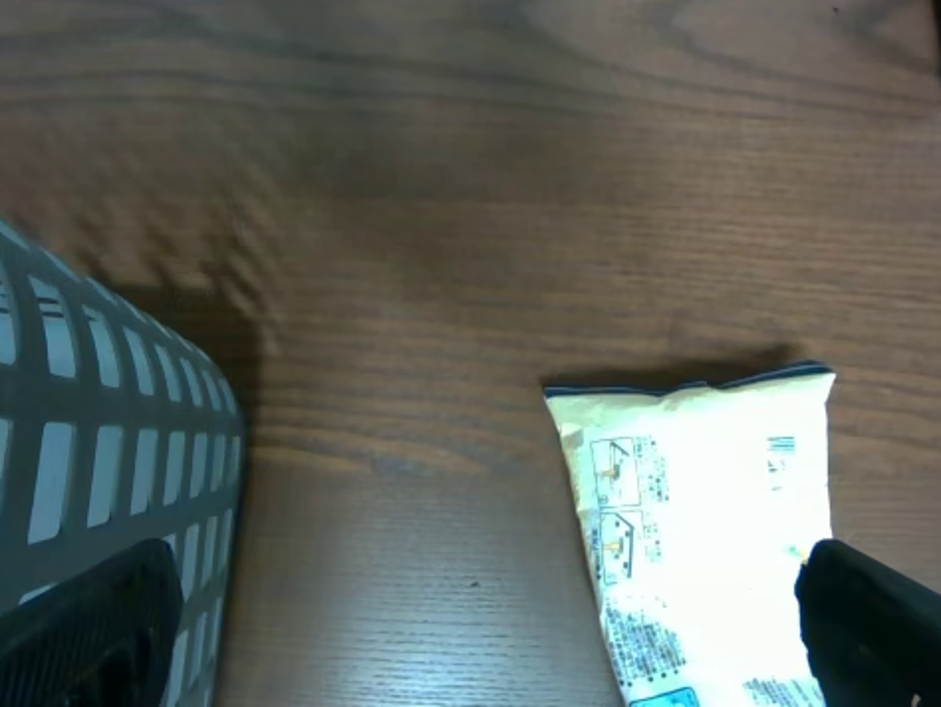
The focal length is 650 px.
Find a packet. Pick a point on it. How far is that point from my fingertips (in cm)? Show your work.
Where the fingertips would meet: at (477, 579), depth ≈ 9.5 cm
Packet: at (697, 459), depth ≈ 28.7 cm
Ahead = object depth - fingertip depth = 28.7 - 9.5 = 19.2 cm
Right of the fingertips ≈ 9.6 cm
Down from the fingertips ≈ 1.5 cm
Distance = √(ahead² + right² + down²) = √(19.2² + 9.6² + 1.5²) = 21.5 cm
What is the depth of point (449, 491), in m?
0.324
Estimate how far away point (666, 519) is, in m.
0.283
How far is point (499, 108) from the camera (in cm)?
35.4
